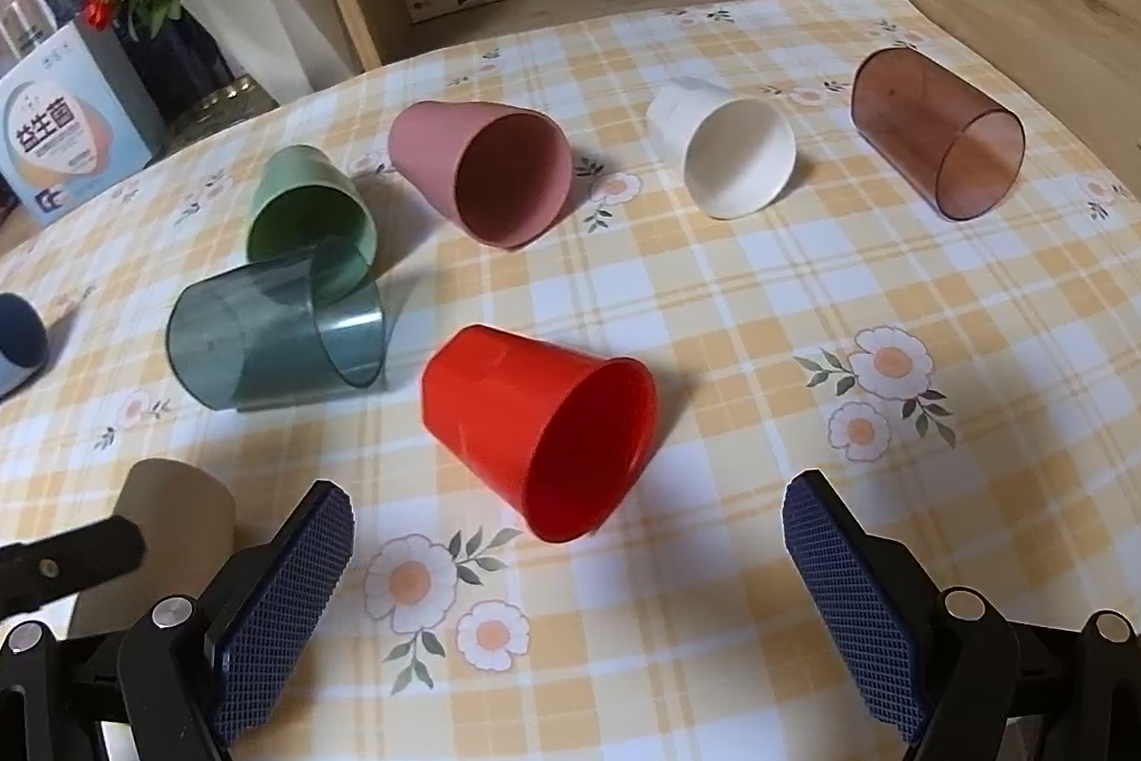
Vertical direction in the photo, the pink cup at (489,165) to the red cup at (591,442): down.
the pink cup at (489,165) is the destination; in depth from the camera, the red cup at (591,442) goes farther
